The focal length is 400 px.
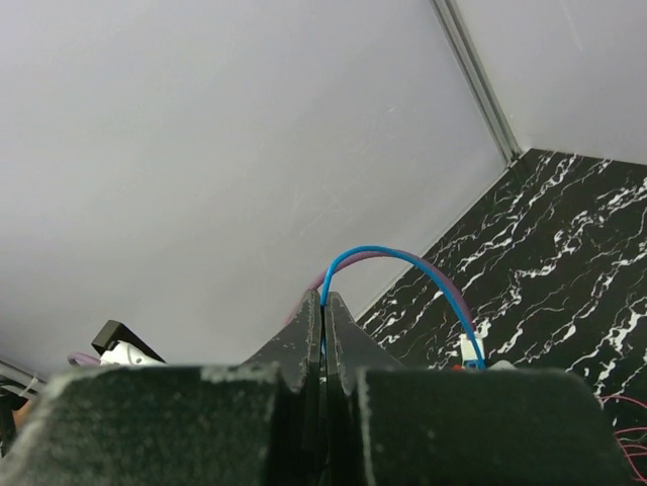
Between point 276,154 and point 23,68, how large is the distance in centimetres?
39.2

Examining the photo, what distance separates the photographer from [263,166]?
73.6 centimetres

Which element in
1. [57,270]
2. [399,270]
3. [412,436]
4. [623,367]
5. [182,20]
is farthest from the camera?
[399,270]

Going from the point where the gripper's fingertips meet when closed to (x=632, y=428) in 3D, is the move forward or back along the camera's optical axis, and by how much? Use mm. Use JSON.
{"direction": "forward", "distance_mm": 312}

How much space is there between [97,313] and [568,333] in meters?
0.784

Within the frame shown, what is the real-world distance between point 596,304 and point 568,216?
0.646 feet

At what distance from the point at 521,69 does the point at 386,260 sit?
0.464m

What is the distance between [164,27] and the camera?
0.605 meters

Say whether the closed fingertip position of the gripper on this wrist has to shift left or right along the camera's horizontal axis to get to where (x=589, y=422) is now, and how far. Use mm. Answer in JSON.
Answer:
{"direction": "right", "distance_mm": 23}

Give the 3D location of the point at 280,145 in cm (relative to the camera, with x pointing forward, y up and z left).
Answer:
(73.4, 18.9, 8.7)

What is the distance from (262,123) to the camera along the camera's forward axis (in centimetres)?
70.8

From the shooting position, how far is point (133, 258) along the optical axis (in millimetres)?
705

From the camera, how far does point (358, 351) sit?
0.288 feet

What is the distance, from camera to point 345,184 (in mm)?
811

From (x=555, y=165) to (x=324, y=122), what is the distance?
0.487 meters

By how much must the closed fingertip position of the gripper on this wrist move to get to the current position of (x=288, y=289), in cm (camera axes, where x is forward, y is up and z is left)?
(69.6, -6.9, 8.1)

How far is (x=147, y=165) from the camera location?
66.2 cm

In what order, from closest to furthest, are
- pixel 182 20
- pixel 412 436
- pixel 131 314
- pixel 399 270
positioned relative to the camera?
pixel 412 436 → pixel 182 20 → pixel 131 314 → pixel 399 270

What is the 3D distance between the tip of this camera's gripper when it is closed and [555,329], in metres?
0.569

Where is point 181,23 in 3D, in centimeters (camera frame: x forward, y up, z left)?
(61.1, 34.8, 22.8)

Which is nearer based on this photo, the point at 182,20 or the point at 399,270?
the point at 182,20

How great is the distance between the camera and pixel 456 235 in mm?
850

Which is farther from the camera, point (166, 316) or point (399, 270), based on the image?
point (399, 270)

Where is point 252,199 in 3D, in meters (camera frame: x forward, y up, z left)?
(0.750, 0.089, 0.142)

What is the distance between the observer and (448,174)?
0.898 meters

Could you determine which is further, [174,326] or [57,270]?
[174,326]

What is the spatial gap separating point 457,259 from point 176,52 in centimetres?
62.9
